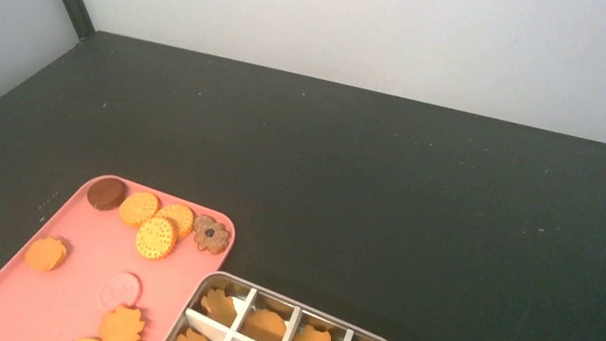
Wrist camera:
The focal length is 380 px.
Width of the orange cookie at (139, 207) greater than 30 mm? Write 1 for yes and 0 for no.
1
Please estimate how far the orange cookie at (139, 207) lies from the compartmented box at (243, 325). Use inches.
I'd say 7.9 in.
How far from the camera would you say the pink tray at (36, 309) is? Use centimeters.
Roughly 38.7 cm from the viewpoint.
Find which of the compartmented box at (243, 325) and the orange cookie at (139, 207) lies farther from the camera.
The orange cookie is more distant.
